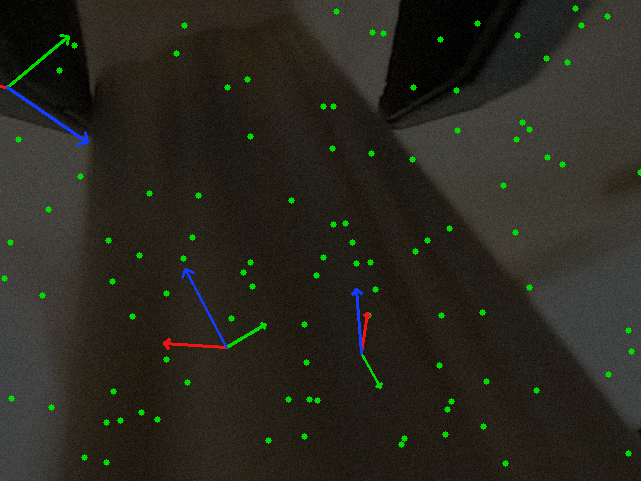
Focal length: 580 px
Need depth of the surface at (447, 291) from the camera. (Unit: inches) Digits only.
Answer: 2.8
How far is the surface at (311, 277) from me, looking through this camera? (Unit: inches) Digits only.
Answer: 2.7
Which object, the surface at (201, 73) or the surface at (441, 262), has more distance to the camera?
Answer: surface at (201, 73)
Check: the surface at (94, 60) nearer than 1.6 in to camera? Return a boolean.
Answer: false
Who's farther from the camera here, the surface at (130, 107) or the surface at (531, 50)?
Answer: surface at (130, 107)
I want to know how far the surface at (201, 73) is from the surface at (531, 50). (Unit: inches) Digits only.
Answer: 2.1
